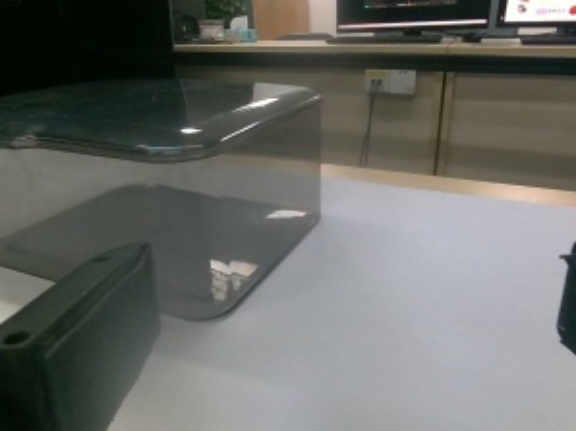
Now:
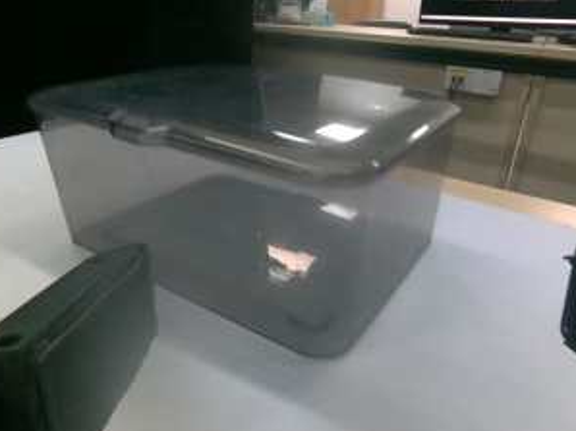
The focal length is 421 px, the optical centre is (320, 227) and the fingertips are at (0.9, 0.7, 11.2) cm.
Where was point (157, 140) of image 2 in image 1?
[29, 143]
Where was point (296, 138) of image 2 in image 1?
[150, 126]
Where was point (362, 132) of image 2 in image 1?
[214, 117]
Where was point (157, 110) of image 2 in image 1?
[31, 118]
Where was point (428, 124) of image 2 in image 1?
[285, 110]
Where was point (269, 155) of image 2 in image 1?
[125, 142]
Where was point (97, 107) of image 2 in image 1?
out of view
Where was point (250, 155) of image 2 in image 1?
[109, 145]
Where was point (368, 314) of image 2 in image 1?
[249, 280]
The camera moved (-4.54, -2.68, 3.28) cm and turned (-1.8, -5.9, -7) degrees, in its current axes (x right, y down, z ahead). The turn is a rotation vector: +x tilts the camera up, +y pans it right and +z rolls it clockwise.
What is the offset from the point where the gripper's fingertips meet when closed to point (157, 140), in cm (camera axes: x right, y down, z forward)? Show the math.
In image 1: (29, 143)
Lens distortion: small
With the camera's turn undone = (29, 143) rotated by (1.8, 5.9, 7) degrees = (99, 104)
Disparity in x = 99 − 157 = -58 px
Pixels from centre = 99 − 320 = -221 px
Depth = (focal length × move right − pixels from centre × move ahead) / disparity = (421 × (-4.54) − (-221) × 3.28) / (-58) = (-1911.34 − (-724.88)) / (-58) = -1186.46 / (-58) = 20.5 cm
Right of the camera = (x − centre x) × depth / focal length = (157 − 320) × 20.5 / 421 = -7.9 cm
Down from the camera = (y − centre y) × depth / focal length = (140 − 227) × 20.5 / 421 = -4.2 cm
From the fingertips = (right, down, depth) − fingertips = (-7.9, -4.2, 20.5) − (0.9, 0.7, 11.2) = (-8.8, -4.9, 9.3) cm
Would closing now pinch that exact spot? no
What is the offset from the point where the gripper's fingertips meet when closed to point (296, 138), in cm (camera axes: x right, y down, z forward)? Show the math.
In image 1: (150, 126)
Lens distortion: small
With the camera's turn undone = (150, 126) rotated by (1.8, 5.9, 7) degrees = (211, 99)
Disparity in x = 211 − 296 = -85 px
Pixels from centre = 211 − 320 = -109 px
Depth = (focal length × move right − pixels from centre × move ahead) / disparity = (421 × (-4.54) − (-109) × 3.28) / (-85) = (-1911.34 − (-357.52)) / (-85) = -1553.82 / (-85) = 18.3 cm
Right of the camera = (x − centre x) × depth / focal length = (296 − 320) × 18.3 / 421 = -1.0 cm
Down from the camera = (y − centre y) × depth / focal length = (138 − 227) × 18.3 / 421 = -3.9 cm
From the fingertips = (right, down, depth) − fingertips = (-1.0, -3.9, 18.3) − (0.9, 0.7, 11.2) = (-1.9, -4.6, 7.1) cm
Would closing now pinch that exact spot? no
